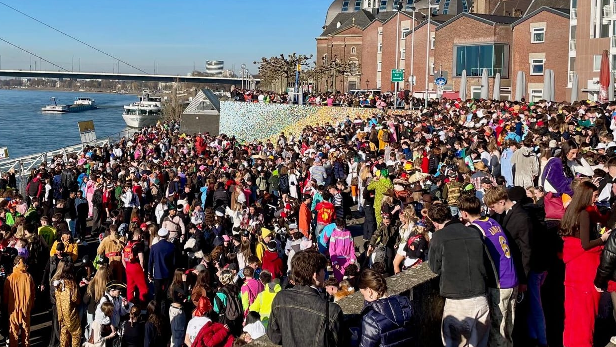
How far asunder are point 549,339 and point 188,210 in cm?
883

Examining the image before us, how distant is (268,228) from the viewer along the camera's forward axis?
11.7 m

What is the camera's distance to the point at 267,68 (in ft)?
240

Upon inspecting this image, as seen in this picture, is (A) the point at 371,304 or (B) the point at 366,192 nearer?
(A) the point at 371,304

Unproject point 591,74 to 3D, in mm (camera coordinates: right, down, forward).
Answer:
(16711, -5825, 44649)

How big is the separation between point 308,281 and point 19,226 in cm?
896

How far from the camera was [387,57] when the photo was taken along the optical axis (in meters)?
71.2

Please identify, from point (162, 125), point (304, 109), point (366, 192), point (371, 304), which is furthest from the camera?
point (162, 125)

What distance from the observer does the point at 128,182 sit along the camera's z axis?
1736cm

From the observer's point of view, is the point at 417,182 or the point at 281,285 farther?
the point at 417,182

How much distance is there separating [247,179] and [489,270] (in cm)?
1200

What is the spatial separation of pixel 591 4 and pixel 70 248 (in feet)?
133

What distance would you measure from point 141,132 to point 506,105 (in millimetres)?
24604

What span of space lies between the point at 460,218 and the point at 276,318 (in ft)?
7.01

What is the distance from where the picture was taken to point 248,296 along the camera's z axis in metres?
8.37

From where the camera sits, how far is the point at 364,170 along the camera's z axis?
15.9m

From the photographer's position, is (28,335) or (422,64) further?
(422,64)

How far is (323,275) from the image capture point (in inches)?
210

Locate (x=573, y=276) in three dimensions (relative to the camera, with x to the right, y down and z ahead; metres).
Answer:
(2.11, 0.81, 6.03)

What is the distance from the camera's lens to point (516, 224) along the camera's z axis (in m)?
5.71

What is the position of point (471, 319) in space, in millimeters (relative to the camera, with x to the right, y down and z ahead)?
(1106, 985, 5145)

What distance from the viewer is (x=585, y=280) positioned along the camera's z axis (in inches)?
235

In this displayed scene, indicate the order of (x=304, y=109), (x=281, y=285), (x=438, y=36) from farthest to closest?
(x=438, y=36), (x=304, y=109), (x=281, y=285)
